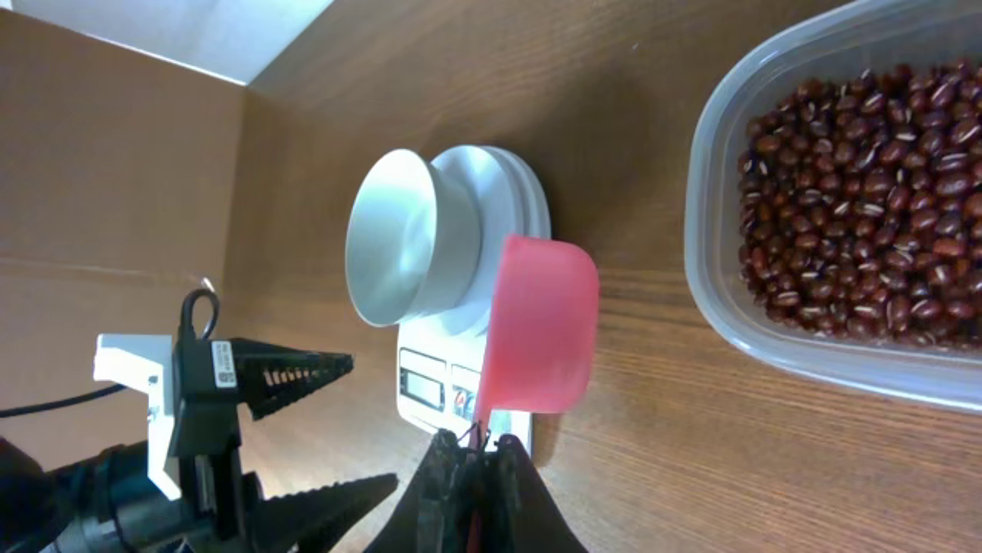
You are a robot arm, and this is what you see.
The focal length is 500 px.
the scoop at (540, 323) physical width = 2.4 cm
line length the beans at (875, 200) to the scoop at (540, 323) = 13.8 cm
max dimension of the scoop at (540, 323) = 3.9 cm
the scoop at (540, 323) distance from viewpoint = 10.9 cm
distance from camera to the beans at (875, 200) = 16.7 cm
